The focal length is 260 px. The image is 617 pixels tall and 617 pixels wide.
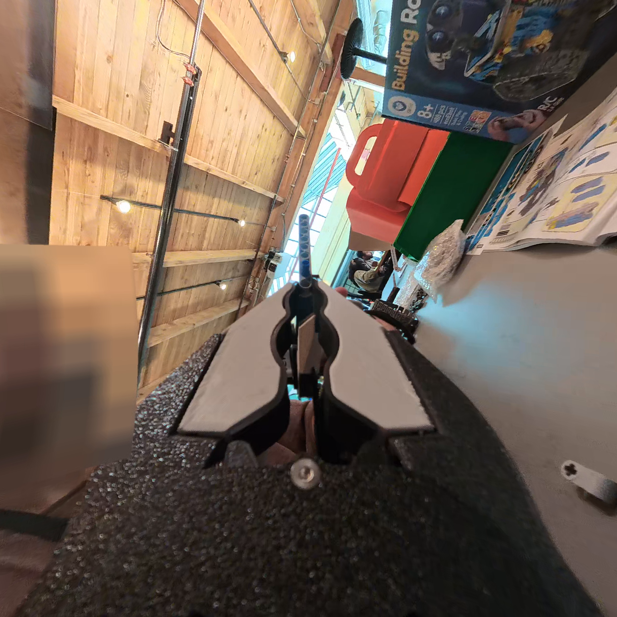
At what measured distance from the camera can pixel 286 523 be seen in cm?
4.5

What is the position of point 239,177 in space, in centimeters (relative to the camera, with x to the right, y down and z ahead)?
(-112.5, -215.3, 424.6)

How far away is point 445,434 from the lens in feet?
0.204

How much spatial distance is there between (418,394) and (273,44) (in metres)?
5.132

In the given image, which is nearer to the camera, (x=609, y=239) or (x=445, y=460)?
(x=445, y=460)

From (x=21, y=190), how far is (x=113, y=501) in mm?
2277

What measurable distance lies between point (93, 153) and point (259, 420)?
3268 mm

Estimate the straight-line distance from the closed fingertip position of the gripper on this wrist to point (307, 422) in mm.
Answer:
366

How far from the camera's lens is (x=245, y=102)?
11.927 feet

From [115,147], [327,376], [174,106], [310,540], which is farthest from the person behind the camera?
[174,106]

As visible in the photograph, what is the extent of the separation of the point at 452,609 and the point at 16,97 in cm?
196.7

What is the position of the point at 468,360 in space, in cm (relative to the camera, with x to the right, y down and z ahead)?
(14.6, 4.8, 23.6)

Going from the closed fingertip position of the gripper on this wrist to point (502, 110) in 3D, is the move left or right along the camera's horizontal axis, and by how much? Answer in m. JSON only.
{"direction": "right", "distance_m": 0.265}

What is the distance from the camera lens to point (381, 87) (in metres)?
4.346

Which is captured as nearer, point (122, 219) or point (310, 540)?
point (310, 540)

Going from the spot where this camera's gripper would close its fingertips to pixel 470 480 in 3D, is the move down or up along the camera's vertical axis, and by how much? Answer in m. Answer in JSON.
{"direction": "down", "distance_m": 0.051}

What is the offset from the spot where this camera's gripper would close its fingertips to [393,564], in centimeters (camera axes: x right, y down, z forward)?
(1.4, 5.5, -11.2)

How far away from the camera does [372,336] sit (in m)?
0.093

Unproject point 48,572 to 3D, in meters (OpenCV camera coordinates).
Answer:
(-0.043, 0.044, 0.043)

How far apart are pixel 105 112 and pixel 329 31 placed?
4069 mm

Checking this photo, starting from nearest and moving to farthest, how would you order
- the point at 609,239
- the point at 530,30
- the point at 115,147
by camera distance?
the point at 609,239 < the point at 530,30 < the point at 115,147

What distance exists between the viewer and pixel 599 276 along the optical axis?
0.473 ft

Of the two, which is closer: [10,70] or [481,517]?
[481,517]

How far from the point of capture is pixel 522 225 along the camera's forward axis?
24.7cm

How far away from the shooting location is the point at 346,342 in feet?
0.297

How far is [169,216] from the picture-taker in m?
2.871

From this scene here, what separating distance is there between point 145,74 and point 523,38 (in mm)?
3300
